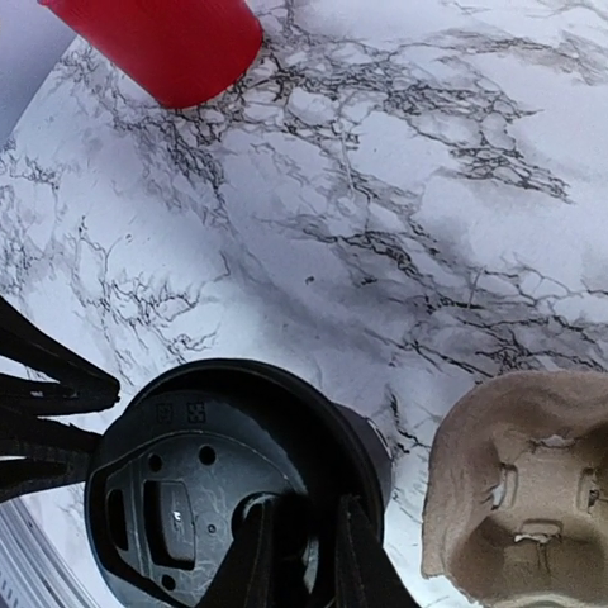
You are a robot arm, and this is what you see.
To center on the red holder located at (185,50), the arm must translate left.
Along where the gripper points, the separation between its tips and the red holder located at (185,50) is 0.24 m.
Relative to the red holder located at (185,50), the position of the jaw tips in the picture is lower.
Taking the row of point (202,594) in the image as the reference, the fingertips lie above it.
